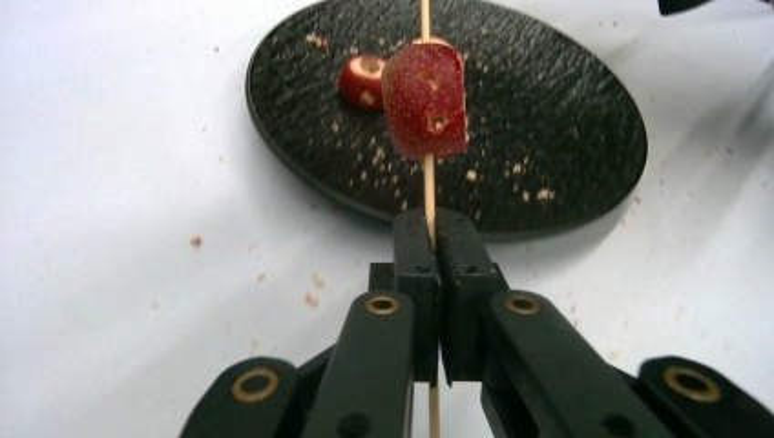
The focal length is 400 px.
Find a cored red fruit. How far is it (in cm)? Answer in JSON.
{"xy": [422, 81], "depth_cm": 8.5}
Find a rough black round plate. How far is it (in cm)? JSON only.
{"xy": [546, 170], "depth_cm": 19.2}
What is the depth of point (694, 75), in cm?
29.1
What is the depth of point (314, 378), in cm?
6.1
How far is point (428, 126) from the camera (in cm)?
8.7
